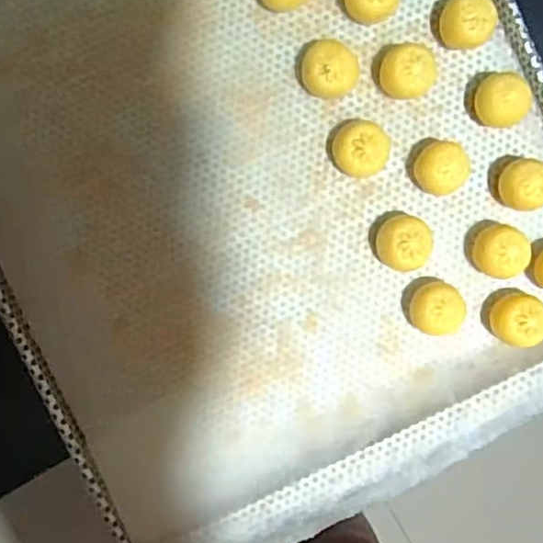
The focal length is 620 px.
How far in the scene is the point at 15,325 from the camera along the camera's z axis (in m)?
0.316

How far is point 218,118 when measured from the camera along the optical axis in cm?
32.5

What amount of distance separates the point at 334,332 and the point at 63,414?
15.0cm

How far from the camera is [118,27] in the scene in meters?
0.315

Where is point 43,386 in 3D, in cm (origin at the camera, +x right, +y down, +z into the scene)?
(-11.7, 5.9, 31.8)

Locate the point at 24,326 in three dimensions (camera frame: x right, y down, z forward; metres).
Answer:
(-0.129, 0.029, 0.321)

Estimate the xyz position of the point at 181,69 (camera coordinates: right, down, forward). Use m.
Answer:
(-0.047, -0.106, 0.321)

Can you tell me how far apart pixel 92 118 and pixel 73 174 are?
0.031 meters

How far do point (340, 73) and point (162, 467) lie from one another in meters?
0.224

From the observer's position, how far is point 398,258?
0.322 meters

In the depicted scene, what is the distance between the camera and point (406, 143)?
33.8 cm

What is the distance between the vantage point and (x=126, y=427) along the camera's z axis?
33.0 centimetres

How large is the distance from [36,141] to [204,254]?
0.104 meters

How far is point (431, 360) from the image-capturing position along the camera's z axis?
34.9 cm

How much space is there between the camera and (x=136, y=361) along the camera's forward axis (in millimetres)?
329

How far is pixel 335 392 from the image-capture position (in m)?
0.345

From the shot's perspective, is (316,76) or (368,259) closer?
(316,76)

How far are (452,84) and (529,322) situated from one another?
0.133m

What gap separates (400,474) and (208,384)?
0.112m
